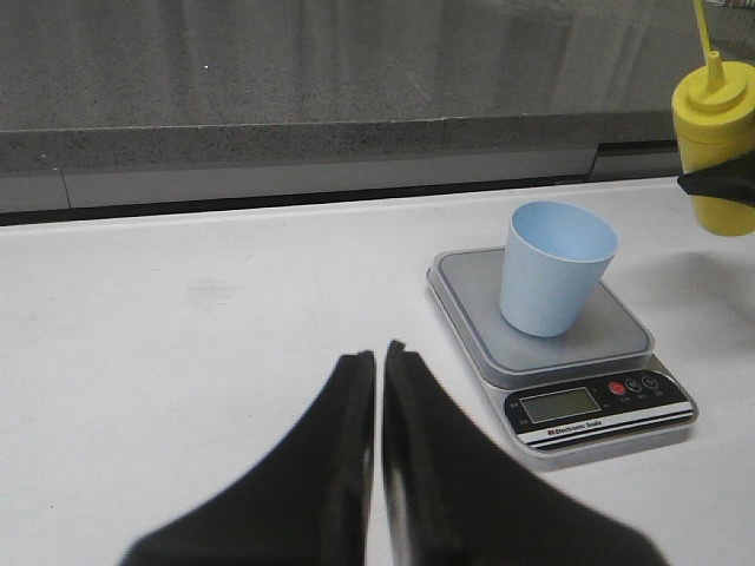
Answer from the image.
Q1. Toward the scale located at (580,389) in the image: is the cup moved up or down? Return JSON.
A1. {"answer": "down"}

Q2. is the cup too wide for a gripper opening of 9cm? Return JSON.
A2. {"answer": false}

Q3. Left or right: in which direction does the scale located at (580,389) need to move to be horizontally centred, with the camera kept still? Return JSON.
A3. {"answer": "left"}

